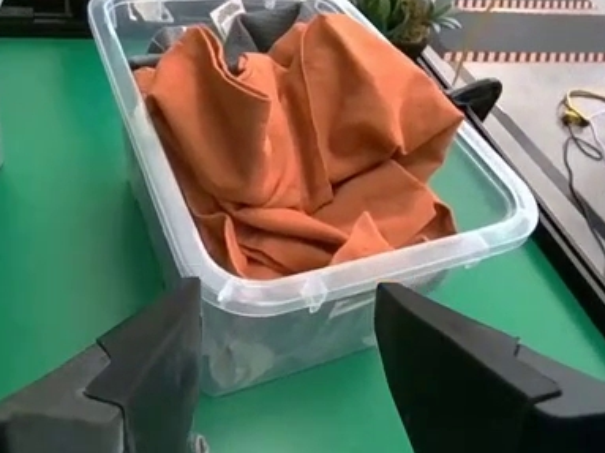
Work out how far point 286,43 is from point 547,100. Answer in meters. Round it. 2.47 m
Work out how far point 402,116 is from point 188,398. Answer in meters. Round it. 0.24 m
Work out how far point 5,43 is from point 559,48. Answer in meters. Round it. 3.00 m
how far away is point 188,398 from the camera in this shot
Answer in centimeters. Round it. 9 cm
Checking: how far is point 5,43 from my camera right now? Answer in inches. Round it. 20 in
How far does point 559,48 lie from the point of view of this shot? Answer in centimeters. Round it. 287 cm
